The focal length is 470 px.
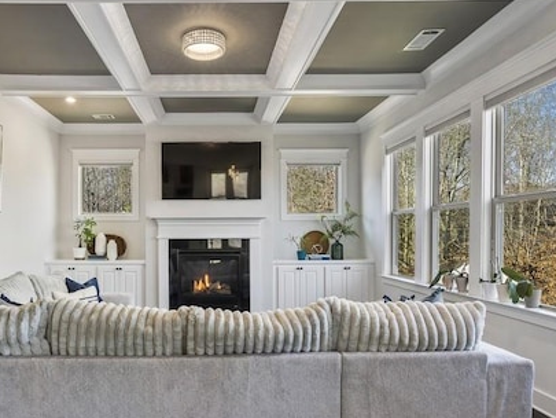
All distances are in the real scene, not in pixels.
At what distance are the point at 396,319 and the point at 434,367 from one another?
0.28 meters

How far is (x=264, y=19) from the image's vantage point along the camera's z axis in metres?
3.47

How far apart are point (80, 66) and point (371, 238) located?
4.18 metres

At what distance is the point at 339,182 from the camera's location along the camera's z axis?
687 cm

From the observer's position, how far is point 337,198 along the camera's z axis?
22.6 ft

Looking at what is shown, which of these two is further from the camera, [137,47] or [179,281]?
[179,281]

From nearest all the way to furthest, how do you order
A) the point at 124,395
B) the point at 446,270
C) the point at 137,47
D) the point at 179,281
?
the point at 124,395, the point at 137,47, the point at 446,270, the point at 179,281

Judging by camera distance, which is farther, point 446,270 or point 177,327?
point 446,270

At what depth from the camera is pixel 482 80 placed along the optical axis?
13.1 feet

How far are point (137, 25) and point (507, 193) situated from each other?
10.2 feet

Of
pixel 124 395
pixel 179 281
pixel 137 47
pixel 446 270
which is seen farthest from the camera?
pixel 179 281

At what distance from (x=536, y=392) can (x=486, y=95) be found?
7.28 ft

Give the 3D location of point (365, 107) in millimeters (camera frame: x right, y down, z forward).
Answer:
(1048, -1226, 5970)

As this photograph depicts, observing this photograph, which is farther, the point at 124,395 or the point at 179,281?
the point at 179,281

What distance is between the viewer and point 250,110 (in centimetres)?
596

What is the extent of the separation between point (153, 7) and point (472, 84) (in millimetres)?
2627

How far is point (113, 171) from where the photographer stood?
255 inches

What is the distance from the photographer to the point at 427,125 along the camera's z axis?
494 centimetres

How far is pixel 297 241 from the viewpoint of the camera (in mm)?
6734

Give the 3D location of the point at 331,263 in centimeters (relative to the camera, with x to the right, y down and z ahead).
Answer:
(69, 72, 627)

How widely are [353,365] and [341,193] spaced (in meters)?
4.75

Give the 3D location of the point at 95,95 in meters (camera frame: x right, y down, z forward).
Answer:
(-1.81, -1.12, 4.49)

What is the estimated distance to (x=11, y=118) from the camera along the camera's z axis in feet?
15.6
